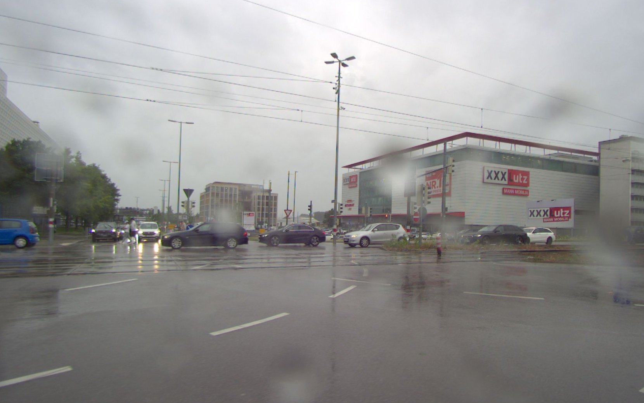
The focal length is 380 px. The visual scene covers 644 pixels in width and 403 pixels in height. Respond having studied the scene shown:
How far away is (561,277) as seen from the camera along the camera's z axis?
15.3 meters

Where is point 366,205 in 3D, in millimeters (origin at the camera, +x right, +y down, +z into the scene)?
(3978, 377, 34010)

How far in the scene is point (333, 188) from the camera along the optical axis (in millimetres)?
30361

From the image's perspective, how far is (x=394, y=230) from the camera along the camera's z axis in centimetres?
2413

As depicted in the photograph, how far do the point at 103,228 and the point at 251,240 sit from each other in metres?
17.8

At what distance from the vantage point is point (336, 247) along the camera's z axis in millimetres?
30196

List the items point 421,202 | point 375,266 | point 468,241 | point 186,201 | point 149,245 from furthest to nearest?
1. point 149,245
2. point 186,201
3. point 468,241
4. point 421,202
5. point 375,266

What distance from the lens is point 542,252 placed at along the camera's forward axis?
698 inches

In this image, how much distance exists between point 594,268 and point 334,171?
19.0 m

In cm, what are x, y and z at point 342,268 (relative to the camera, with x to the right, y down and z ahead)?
(58, 179, 1065)

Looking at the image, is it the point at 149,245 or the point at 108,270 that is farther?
the point at 149,245

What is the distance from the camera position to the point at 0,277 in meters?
8.10

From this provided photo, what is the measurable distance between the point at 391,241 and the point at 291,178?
59.2 ft

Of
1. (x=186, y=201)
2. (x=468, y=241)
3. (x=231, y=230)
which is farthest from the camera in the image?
(x=186, y=201)

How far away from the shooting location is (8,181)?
42.1 meters

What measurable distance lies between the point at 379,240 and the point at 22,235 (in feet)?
63.5

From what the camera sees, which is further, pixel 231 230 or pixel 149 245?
pixel 149 245

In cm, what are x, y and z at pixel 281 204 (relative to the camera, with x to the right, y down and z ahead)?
(-396, 27, 3701)

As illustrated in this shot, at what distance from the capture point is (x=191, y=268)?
87.9ft

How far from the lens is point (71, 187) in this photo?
4717 cm

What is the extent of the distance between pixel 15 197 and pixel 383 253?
43.4 meters

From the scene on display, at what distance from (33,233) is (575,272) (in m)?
25.4

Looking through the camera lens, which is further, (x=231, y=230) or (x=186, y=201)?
(x=186, y=201)
